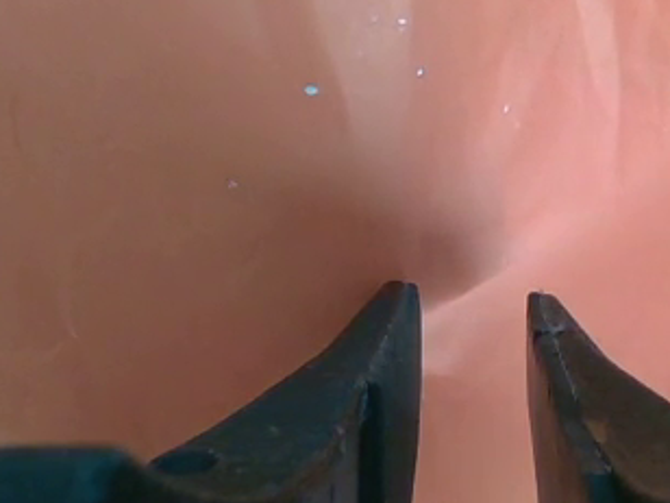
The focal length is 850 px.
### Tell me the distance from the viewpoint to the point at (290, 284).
16.0 centimetres

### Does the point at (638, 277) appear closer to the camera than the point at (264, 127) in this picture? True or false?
false

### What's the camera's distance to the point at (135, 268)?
14.9 centimetres

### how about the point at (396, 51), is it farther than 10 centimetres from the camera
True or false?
true

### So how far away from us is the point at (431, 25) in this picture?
15.5 centimetres

